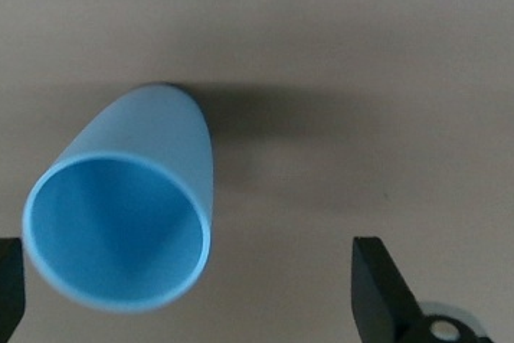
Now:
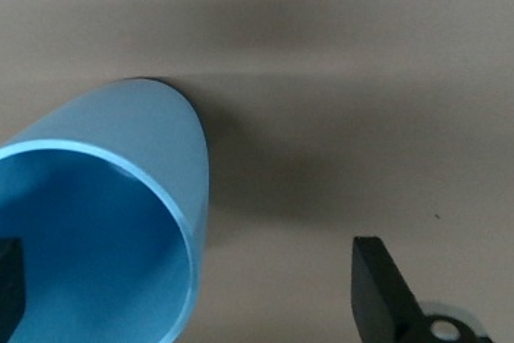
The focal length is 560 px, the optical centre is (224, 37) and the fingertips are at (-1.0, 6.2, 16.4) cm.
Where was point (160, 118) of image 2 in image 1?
[175, 123]
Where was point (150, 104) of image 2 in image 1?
[167, 110]
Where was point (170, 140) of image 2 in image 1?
[187, 137]
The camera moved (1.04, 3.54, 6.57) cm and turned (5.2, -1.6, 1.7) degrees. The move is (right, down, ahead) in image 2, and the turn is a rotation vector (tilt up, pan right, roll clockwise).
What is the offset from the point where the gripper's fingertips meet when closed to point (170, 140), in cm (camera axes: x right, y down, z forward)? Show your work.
In image 1: (187, 137)
Lens distortion: small
Without the rotation = (187, 137) rotated by (-5.2, 1.6, -1.7) degrees = (206, 191)
Disparity in y = 191 - 140 = 51 px
Pixels from centre = 191 - 37 = 154 px
Depth = (focal length · move down - pixels from centre · move ahead) / disparity = (560 · 3.54 - 154 · 6.57) / 51 = (1982.4 - 1011.78) / 51 = 970.62 / 51 = 19.0 cm
Right of the camera = (x - centre x) · depth / focal length = (170 - 224) · 19.0 / 560 = -1.8 cm
Down from the camera = (y - centre y) · depth / focal length = (140 - 37) · 19.0 / 560 = 3.5 cm
Offset = (right, down, depth) - fingertips = (-1.8, 3.5, 19.0) - (-1.0, 6.2, 16.4) = (-0.8, -2.7, 2.6) cm
Between the fingers? no
